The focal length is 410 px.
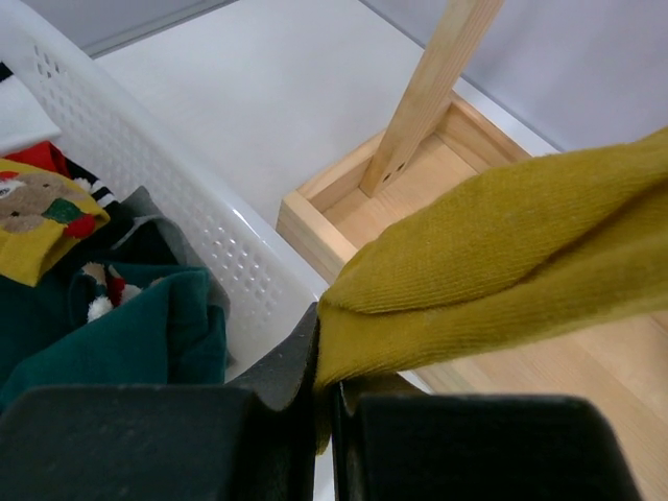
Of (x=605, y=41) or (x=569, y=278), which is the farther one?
(x=605, y=41)

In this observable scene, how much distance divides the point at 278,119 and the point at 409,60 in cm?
21.2

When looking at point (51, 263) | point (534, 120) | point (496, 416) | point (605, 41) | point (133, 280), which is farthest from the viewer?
point (534, 120)

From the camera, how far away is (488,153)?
423 mm

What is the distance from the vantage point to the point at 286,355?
3.72 inches

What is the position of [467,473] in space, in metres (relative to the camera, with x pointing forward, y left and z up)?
(0.030, -0.010, -0.016)

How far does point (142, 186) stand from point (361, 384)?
26.0 cm

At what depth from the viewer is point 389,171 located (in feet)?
1.231

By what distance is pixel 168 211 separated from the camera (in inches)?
11.05

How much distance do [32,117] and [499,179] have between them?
1.141ft

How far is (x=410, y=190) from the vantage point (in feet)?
1.352

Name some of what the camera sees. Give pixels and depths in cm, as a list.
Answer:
- mustard-yellow knitted sock (501, 240): 7.5 cm
- dark teal-green sock (115, 334): 18.1 cm
- white perforated plastic basket (188, 209): 26.6 cm

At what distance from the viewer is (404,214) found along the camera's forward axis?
1.302ft

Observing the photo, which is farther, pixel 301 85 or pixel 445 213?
pixel 301 85

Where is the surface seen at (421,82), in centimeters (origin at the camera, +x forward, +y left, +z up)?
(28.2, -6.0, 11.9)

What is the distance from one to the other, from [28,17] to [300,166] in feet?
0.745

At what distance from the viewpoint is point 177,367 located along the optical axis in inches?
7.76

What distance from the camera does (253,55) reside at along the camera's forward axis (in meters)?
0.457
